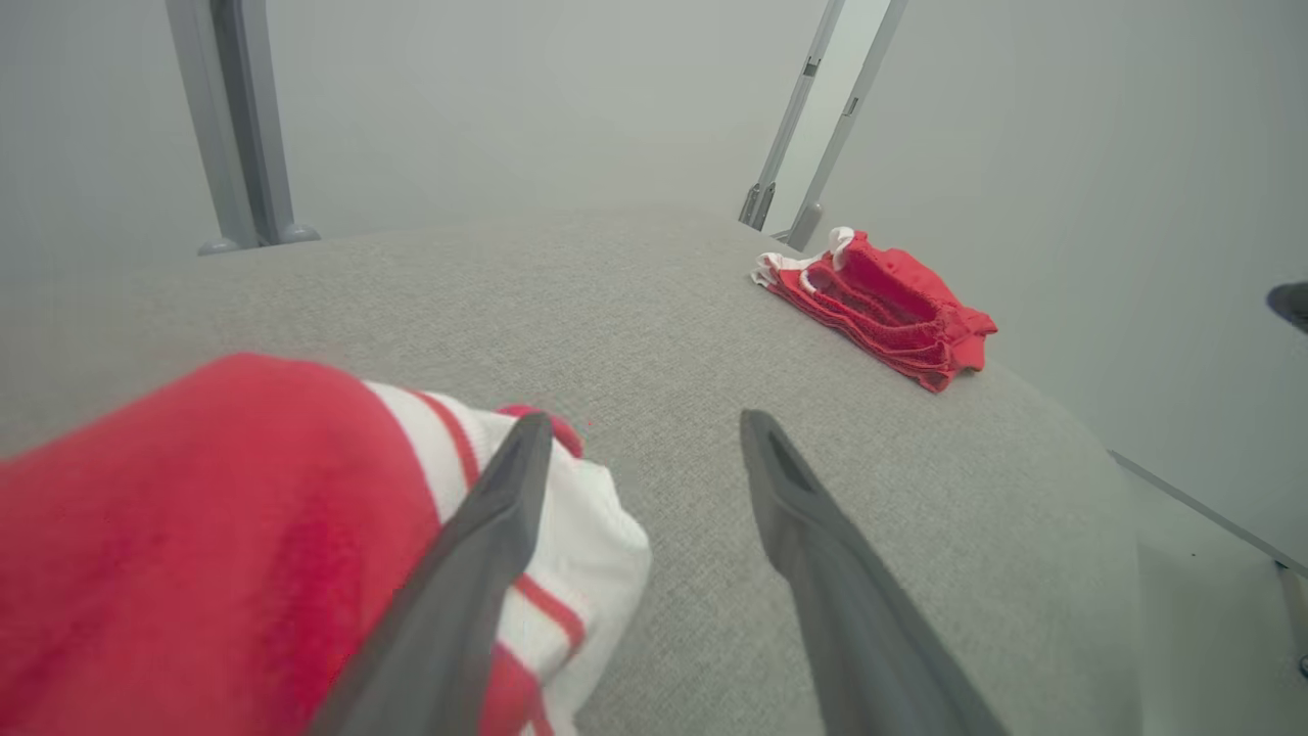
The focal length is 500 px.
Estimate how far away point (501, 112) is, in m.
0.625
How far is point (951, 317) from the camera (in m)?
0.342
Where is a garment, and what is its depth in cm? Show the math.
Location: (865, 289)
Endpoints: (814, 257), (983, 362)
Span in the image = sqrt((983 - 814)**2 + (362 - 257)**2) = 199 px
Physical span ~ 14.7 cm
Depth = focal length * physical span / span in the image = 500 * 14.7 / 199 = 36.9 cm
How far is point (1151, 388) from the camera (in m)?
0.727
